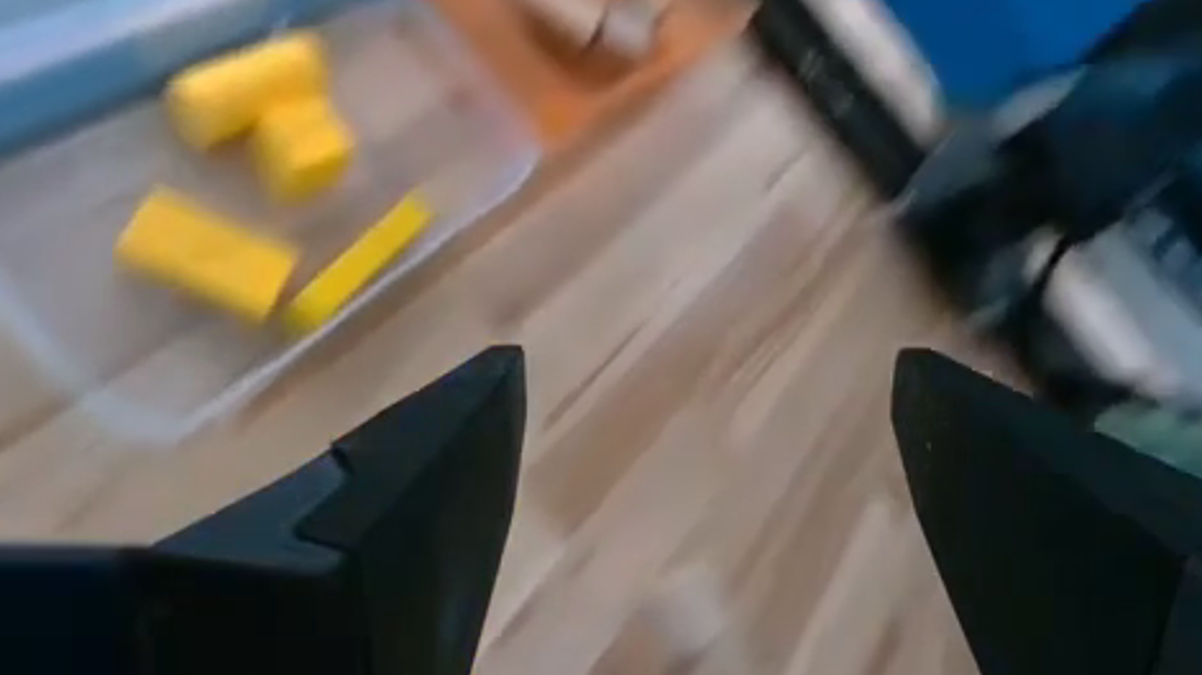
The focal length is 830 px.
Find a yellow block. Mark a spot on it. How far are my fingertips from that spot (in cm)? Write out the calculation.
Where the fingertips would meet: at (726, 390), depth ≈ 11.0 cm
Yellow block: at (180, 241), depth ≈ 32.3 cm
Ahead = object depth - fingertip depth = 32.3 - 11.0 = 21.3 cm
Right of the fingertips ≈ -19.4 cm
Down from the fingertips ≈ -2.1 cm
Straight-line distance = sqrt(ahead^2 + right^2 + down^2) = sqrt(21.3^2 + (-19.4)^2 + (-2.1)^2) = 28.9 cm
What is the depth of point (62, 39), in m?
0.304
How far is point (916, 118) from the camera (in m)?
0.686
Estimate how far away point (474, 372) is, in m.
0.095
